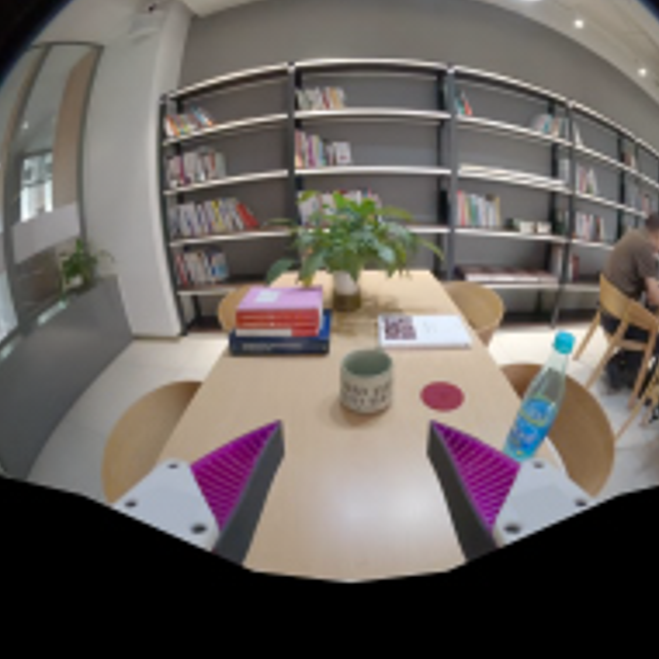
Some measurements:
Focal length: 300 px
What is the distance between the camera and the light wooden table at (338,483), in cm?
~41.2 cm
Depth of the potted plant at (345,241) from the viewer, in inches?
~31.8 in
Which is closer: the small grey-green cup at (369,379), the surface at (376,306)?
the small grey-green cup at (369,379)
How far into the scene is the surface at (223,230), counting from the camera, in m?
~2.174 m
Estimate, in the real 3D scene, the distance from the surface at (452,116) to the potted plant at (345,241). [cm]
~154.2 cm
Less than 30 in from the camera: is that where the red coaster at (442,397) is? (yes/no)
yes
